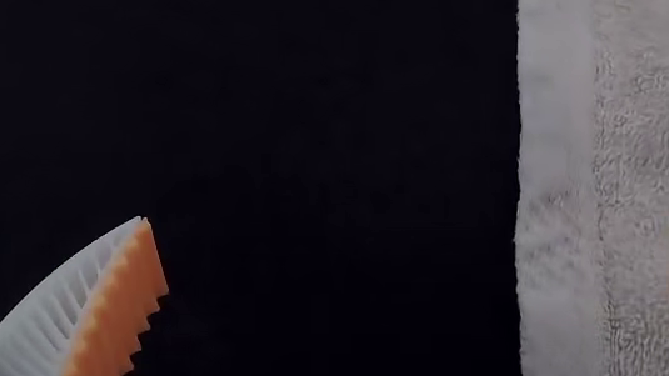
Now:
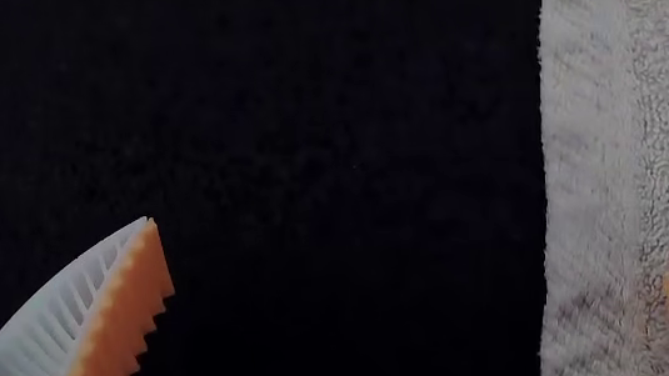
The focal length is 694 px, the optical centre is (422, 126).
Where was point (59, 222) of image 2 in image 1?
[127, 146]
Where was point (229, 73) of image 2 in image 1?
[274, 30]
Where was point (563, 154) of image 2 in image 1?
[535, 92]
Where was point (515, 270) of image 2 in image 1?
[499, 176]
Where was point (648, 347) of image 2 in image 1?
[603, 237]
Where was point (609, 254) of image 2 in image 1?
[571, 165]
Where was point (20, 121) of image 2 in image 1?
[89, 68]
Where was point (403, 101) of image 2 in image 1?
[413, 52]
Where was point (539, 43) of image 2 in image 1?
[518, 11]
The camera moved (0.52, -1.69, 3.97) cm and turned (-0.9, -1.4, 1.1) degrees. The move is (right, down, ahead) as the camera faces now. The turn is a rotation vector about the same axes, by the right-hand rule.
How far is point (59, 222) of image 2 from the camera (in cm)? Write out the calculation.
Match in image 1: (127, 146)
Lens distortion: too large to triangulate
Estimated depth ≈ 12.9 cm
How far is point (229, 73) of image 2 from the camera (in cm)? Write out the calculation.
Match in image 1: (274, 30)
Lens distortion: too large to triangulate
Estimated depth ≈ 14.4 cm
